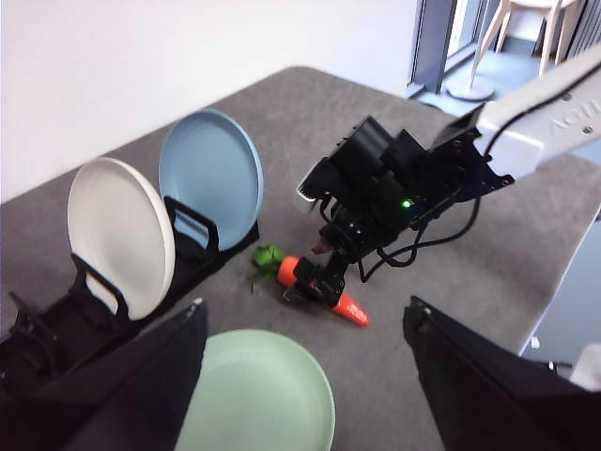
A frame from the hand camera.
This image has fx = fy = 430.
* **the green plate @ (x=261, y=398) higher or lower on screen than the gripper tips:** lower
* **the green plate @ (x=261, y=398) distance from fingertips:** 38.1 cm
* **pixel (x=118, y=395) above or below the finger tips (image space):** below
